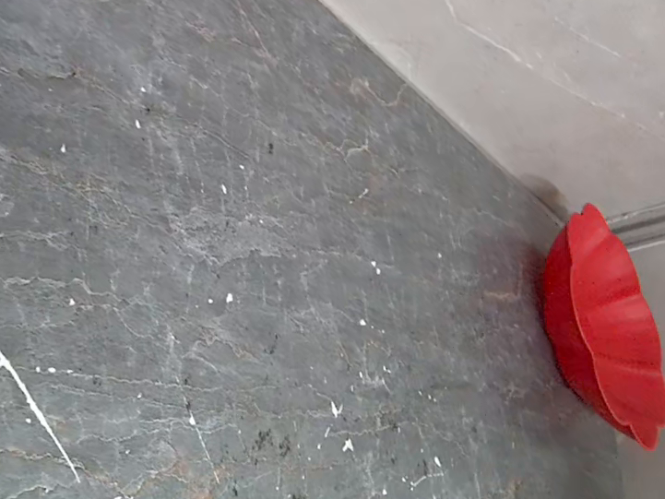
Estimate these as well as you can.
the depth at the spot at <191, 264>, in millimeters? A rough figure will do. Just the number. 365
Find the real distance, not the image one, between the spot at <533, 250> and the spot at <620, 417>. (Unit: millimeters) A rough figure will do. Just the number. 193
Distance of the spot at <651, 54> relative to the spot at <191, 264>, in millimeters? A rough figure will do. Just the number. 535
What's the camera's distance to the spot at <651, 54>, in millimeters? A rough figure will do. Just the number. 701
